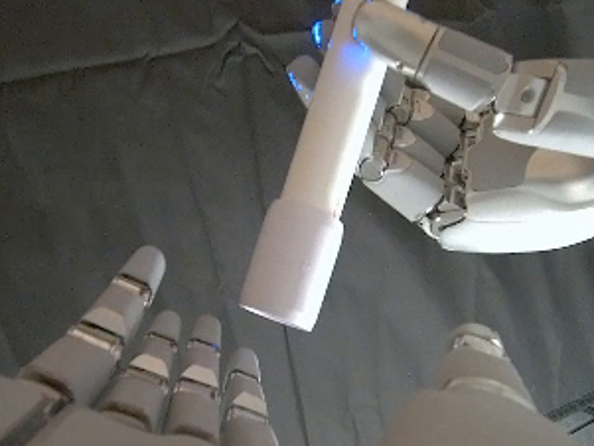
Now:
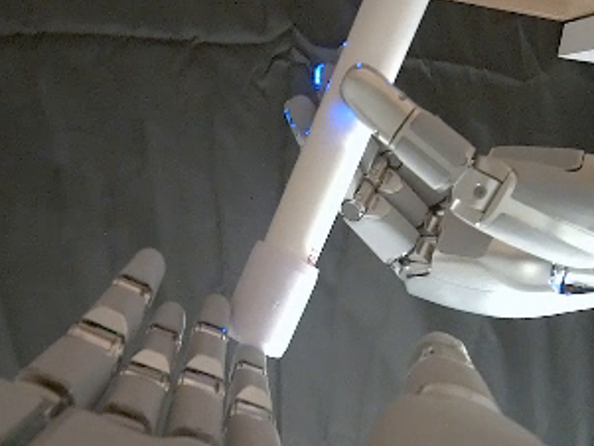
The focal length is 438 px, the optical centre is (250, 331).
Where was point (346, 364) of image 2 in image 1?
[353, 334]
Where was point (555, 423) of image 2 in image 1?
[567, 346]
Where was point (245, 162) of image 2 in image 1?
[218, 162]
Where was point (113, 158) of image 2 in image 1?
[91, 188]
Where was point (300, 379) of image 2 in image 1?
[312, 360]
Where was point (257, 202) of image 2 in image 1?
[237, 198]
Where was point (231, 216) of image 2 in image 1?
[215, 217]
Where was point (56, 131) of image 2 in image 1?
[32, 174]
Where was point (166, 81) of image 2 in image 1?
[127, 102]
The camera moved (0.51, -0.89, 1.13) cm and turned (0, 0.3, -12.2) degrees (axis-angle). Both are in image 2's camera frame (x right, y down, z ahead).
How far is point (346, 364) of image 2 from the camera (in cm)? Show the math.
In image 1: (353, 334)
Lens distortion: small
Without the rotation = (353, 334) rotated by (0, -0.3, 12.2) degrees = (348, 355)
Disparity in y = 355 - 364 = -9 px, too small to triangulate
Depth by eye ≈ 73.4 cm
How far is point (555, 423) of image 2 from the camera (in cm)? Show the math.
In image 1: (567, 346)
Lens distortion: small, but non-square pixels can throw off triangulation
Depth by eye ≈ 93.9 cm
